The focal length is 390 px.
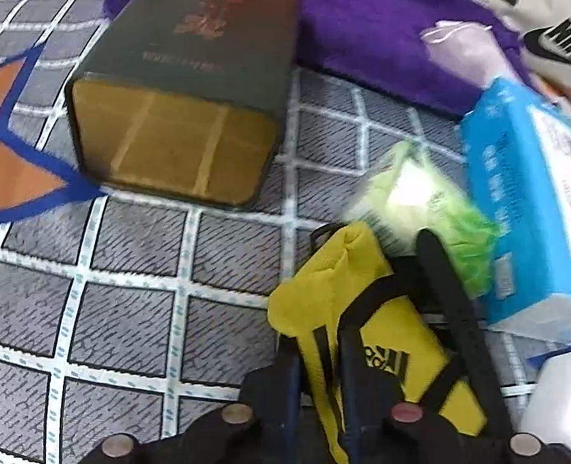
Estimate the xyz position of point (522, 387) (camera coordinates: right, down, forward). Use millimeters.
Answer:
(126, 84, 167)

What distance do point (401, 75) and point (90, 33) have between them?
0.662ft

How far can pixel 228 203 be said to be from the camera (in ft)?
0.56

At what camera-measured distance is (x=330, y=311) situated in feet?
0.35

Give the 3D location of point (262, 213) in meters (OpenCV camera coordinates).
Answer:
(-0.010, -0.008, 0.175)

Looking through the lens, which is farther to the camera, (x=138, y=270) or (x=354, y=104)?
(x=354, y=104)

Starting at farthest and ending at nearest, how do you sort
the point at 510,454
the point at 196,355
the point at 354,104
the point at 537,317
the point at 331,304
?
the point at 354,104 → the point at 537,317 → the point at 196,355 → the point at 331,304 → the point at 510,454

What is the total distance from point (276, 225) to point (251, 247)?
0.053 ft

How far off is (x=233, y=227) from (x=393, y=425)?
0.376ft

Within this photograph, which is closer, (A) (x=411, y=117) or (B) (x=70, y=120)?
(B) (x=70, y=120)

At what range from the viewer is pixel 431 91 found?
0.24 meters

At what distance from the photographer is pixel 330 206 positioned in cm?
18.8

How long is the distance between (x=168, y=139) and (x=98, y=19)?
0.500ft

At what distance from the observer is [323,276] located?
0.11m

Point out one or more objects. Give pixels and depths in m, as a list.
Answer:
- purple towel [375, 11]: 0.311 m
- dark box [192, 80]: 0.117 m
- checked bedspread [73, 339]: 0.123 m
- green tissue pack [419, 194]: 0.181 m

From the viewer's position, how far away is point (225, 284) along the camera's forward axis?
0.503ft

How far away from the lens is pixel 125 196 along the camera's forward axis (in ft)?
0.52

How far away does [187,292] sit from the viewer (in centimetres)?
14.7
